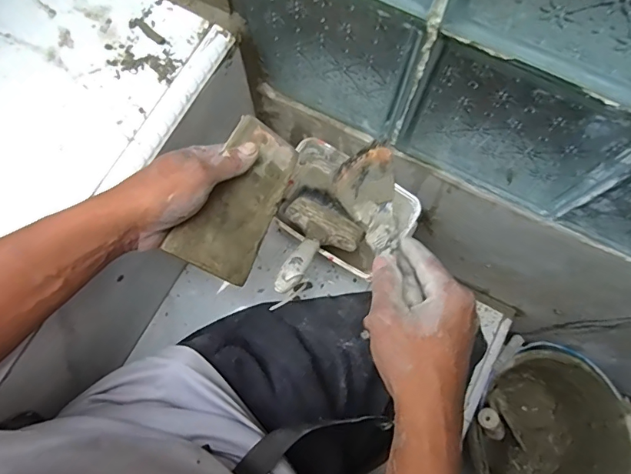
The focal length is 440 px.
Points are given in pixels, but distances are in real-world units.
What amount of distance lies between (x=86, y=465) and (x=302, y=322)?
267mm

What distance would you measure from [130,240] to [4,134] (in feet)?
0.576

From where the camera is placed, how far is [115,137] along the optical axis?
0.393 metres

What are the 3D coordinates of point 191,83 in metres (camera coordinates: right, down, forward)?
(-0.114, -0.141, 0.409)

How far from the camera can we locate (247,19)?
1.414 feet

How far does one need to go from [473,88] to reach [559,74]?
71 millimetres

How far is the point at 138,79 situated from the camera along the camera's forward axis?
409mm

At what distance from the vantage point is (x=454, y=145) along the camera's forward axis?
455mm

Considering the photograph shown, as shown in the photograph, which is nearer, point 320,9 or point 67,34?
point 320,9

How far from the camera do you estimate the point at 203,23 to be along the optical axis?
1.384 feet

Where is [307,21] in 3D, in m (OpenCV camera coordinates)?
(-0.008, -0.193, 0.399)

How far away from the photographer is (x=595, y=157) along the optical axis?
37.4 centimetres

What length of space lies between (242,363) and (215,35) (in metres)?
0.313

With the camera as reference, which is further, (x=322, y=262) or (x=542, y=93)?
(x=322, y=262)

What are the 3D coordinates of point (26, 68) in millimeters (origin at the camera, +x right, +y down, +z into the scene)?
(-267, -155, 410)

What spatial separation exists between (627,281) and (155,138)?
54.4 centimetres

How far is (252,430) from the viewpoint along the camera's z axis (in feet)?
1.283

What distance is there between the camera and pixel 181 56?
1.359 ft

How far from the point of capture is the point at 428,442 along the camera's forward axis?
0.282 m

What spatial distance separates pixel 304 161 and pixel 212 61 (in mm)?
204

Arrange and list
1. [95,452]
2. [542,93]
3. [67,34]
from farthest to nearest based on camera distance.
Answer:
[67,34] > [542,93] > [95,452]

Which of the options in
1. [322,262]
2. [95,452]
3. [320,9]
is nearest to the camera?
[95,452]

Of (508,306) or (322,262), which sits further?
(508,306)
